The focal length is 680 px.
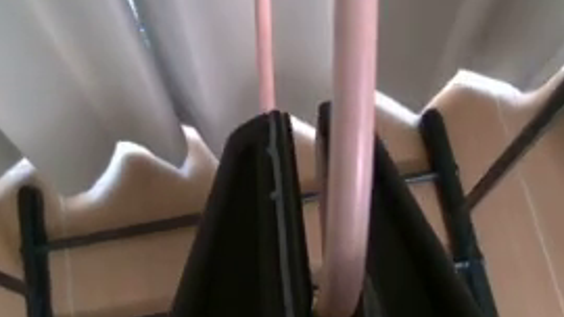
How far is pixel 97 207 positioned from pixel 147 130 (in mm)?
224

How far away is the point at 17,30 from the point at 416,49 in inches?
21.79

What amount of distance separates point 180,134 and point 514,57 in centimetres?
55.1

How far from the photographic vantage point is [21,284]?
1.14 metres

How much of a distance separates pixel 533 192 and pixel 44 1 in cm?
90.8

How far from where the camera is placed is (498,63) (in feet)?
3.56

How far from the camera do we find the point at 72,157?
1127 mm

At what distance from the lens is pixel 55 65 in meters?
0.92

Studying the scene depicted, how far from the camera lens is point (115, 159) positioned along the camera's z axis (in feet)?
4.17

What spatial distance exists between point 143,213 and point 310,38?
20.49 inches

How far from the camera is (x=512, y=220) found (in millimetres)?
1231

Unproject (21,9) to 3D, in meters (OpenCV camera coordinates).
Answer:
(-0.311, -0.178, 0.792)

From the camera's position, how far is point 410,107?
1188mm

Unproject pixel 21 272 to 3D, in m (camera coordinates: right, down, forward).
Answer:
(-0.470, 0.207, 1.190)

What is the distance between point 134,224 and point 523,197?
27.99 inches

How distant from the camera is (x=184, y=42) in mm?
891

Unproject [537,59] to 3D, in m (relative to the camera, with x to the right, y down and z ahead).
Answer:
(0.390, -0.151, 1.050)

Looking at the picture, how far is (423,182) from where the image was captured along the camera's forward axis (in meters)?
1.22
